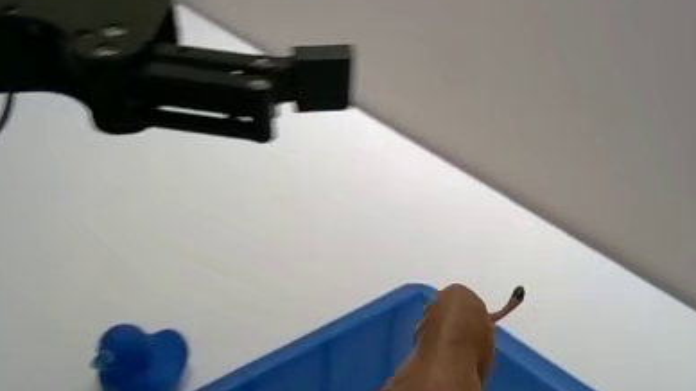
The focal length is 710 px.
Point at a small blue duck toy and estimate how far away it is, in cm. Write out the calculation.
Position in the image: (140, 366)
Edges: (92, 362), (183, 374)
Size in the image = √((183 − 92)² + (374 − 362)²) = 92 px
Physical size ≈ 4.8 cm
Distance from the camera = focal length × physical size / size in the image = 710 × 4.8 / 92 = 37.0 cm
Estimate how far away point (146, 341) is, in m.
0.38
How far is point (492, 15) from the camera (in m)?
0.59
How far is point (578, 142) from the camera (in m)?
0.56
